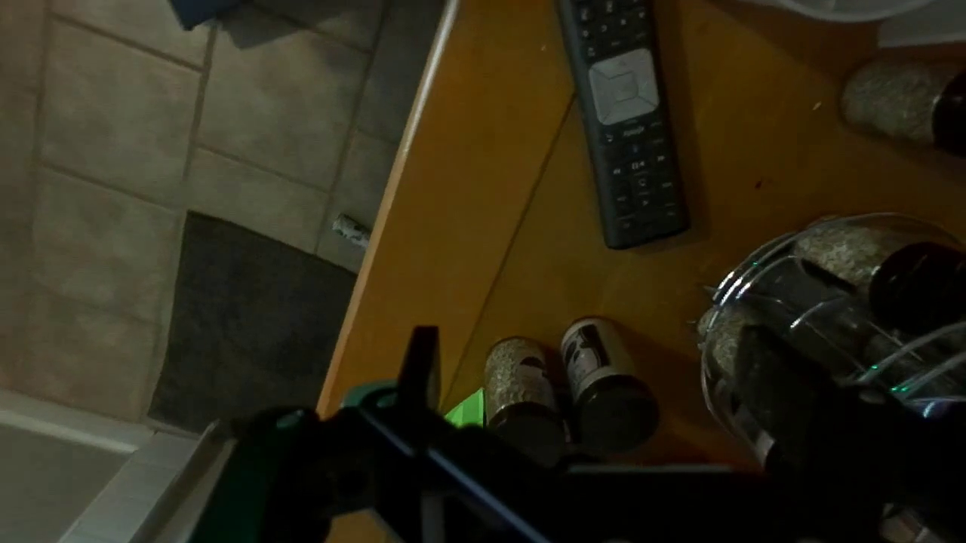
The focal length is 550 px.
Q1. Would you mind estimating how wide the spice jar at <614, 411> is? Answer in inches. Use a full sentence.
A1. The spice jar at <614, 411> is approximately 1.6 inches in width.

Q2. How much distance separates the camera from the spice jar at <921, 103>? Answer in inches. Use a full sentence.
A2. The spice jar at <921, 103> appears at a camera distance of 10.7 inches.

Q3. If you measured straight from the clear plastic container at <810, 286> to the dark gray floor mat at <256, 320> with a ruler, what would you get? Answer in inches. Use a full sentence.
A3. distance from the clear plastic container at <810, 286> to the dark gray floor mat at <256, 320> is roughly 49.7 inches

